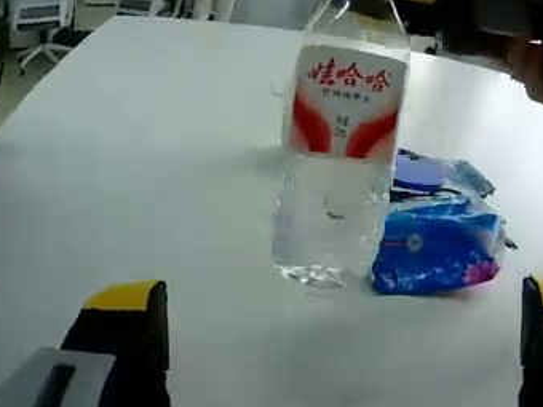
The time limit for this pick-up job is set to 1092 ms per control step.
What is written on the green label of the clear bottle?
The label on the clear bottle is white and red, not green.
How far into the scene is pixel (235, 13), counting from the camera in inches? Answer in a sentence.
I'd estimate 60.6 in.
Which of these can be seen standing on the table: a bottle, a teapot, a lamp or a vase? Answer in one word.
Bottle
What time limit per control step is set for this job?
1092 ms
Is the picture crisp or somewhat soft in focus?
Somewhat soft
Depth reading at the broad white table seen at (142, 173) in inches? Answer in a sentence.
That's 14.1 in.
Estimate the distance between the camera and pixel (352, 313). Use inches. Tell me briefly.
Roughly 10.2 in.
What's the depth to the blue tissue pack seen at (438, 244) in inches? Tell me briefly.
Looks like 11.3 in.
